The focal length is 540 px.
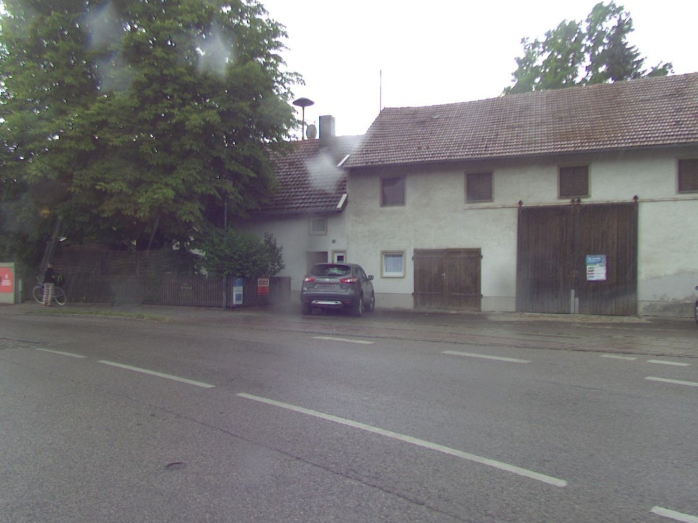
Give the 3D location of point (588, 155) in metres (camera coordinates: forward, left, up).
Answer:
(18.12, -7.89, 3.40)

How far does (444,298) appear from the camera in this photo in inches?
769

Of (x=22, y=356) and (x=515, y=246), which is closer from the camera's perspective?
(x=22, y=356)

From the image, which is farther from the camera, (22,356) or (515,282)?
(515,282)

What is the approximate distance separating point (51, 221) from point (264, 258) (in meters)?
7.51

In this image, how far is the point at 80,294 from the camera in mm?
19721

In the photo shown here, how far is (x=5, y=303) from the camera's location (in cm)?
2089

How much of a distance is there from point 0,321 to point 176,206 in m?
5.98

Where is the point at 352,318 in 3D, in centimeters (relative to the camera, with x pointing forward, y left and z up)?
(1580, -9, -163)

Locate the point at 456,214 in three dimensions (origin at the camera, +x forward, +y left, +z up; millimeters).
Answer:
(19418, -3846, 1638)

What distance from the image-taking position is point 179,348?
9.74 m

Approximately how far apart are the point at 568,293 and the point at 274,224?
11264 mm

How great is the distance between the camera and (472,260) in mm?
19248

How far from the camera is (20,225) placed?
17896 millimetres

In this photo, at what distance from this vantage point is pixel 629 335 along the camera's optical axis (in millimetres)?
11691

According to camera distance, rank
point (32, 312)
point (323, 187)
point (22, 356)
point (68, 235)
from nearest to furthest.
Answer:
point (22, 356) → point (32, 312) → point (68, 235) → point (323, 187)

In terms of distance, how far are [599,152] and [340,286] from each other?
9.28 m

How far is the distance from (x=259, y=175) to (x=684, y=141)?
13.5m

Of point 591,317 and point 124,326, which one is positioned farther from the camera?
point 591,317

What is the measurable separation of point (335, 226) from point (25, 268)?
12264mm

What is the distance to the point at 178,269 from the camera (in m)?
18.0

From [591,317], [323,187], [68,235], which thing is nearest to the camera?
[591,317]

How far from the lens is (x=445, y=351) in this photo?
9.30 metres
